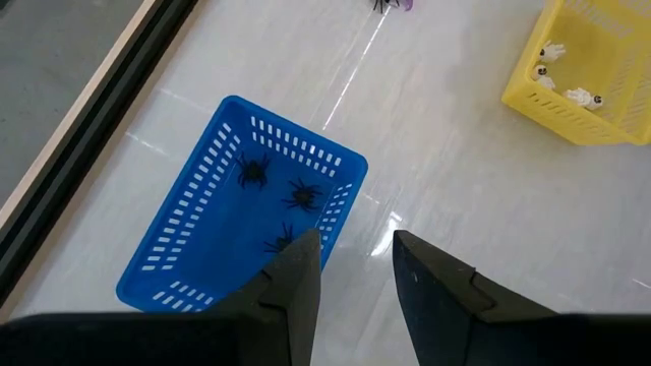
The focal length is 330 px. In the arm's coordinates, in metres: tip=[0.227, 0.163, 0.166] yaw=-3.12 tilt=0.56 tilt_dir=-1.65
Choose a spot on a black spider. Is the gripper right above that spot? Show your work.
Black spider: at (254, 168)
Where the gripper would land: (333, 249)
Error right in the picture ≈ -0.064 m
Error up in the picture ≈ 0.067 m
Picture right, in the arm's axes = (cos(yaw), sin(yaw)) = (cos(-3.12), sin(-3.12)) = (-1.000, -0.022)
Picture up, in the arm's axes = (-sin(yaw), cos(yaw)) = (0.022, -1.000)
Move = error right × picture right + error up × picture up = -0.064 × (-1.000, -0.022) + 0.067 × (0.022, -1.000) = (0.065, -0.066) m
Target = tip + move = (0.227, 0.163) + (0.065, -0.066) = (0.292, 0.097) m
Length of the move = √(0.065² + (-0.066)²) = 0.093 m
Lined up (within 0.02 m)? 0.093 ≥ 0.02, so no
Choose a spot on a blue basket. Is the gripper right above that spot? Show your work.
Blue basket: at (199, 255)
Where the gripper would land: (333, 249)
Error right in the picture ≈ -0.104 m
Error up in the picture ≈ -0.005 m
Picture right, in the arm's axes = (cos(yaw), sin(yaw)) = (cos(-3.12), sin(-3.12)) = (-1.000, -0.022)
Picture up, in the arm's axes = (-sin(yaw), cos(yaw)) = (0.022, -1.000)
Move = error right × picture right + error up × picture up = -0.104 × (-1.000, -0.022) + (-0.005) × (0.022, -1.000) = (0.104, 0.007) m
Target = tip + move = (0.227, 0.163) + (0.104, 0.007) = (0.331, 0.170) m
Length of the move = √(0.104² + 0.007²) = 0.104 m
Lined up (within 0.02 m)? 0.104 ≥ 0.02, so no
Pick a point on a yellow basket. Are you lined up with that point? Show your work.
Yellow basket: at (600, 26)
Where the gripper would land: (333, 249)
Error right in the picture ≈ 0.272 m
Error up in the picture ≈ 0.219 m
Picture right, in the arm's axes = (cos(yaw), sin(yaw)) = (cos(-3.12), sin(-3.12)) = (-1.000, -0.022)
Picture up, in the arm's axes = (-sin(yaw), cos(yaw)) = (0.022, -1.000)
Move = error right × picture right + error up × picture up = 0.272 × (-1.000, -0.022) + 0.219 × (0.022, -1.000) = (-0.267, -0.225) m
Target = tip + move = (0.227, 0.163) + (-0.267, -0.225) = (-0.040, -0.062) m
Length of the move = √((-0.267)² + (-0.225)²) = 0.349 m
Lined up (within 0.02 m)? 0.349 ≥ 0.02, so no
